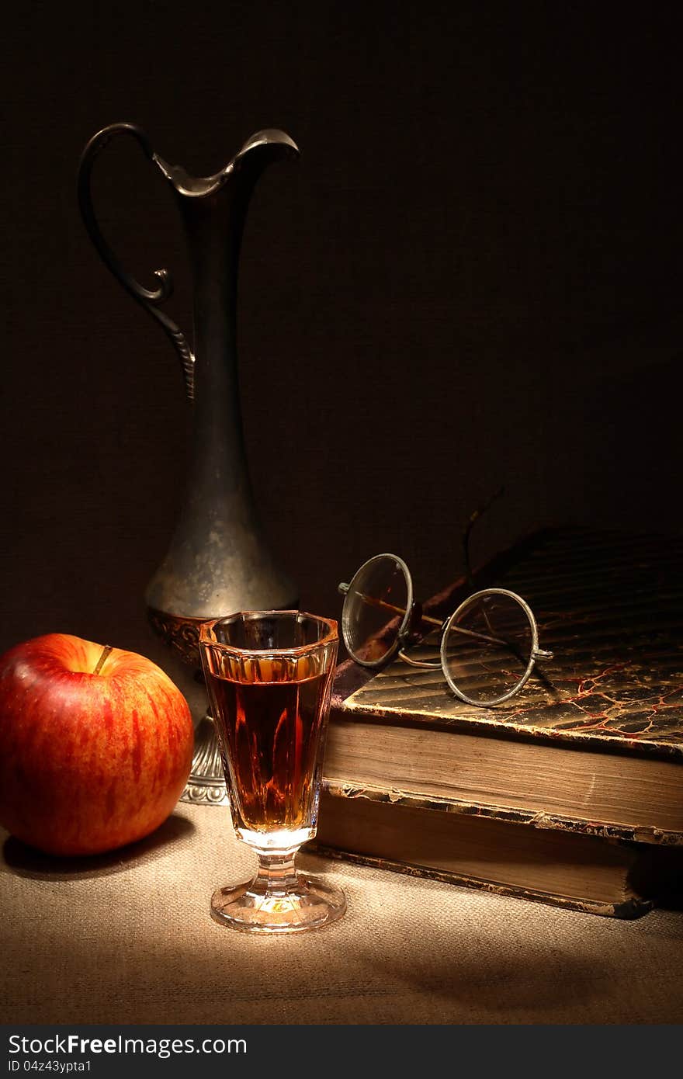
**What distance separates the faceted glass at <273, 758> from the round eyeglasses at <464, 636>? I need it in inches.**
Approximately 5.0 inches.

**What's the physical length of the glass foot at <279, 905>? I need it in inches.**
Approximately 1.9 inches.

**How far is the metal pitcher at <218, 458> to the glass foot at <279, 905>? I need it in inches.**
Approximately 8.1 inches.

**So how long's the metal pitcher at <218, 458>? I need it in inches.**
Approximately 10.4 inches.

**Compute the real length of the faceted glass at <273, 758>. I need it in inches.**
Approximately 4.6 inches.

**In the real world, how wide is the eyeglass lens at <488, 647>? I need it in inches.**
Approximately 1.7 inches.

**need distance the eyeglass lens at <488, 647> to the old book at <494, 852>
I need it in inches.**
Approximately 3.6 inches.

